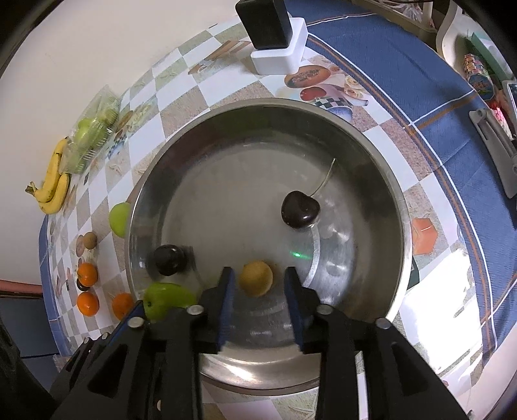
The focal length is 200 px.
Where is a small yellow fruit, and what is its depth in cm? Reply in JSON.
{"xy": [257, 278], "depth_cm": 13.3}
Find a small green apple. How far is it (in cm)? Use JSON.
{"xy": [168, 299], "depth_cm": 12.0}
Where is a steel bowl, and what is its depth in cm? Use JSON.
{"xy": [242, 181], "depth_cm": 17.0}
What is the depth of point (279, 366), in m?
0.124
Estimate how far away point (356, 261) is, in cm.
13.2
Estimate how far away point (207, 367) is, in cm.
12.7
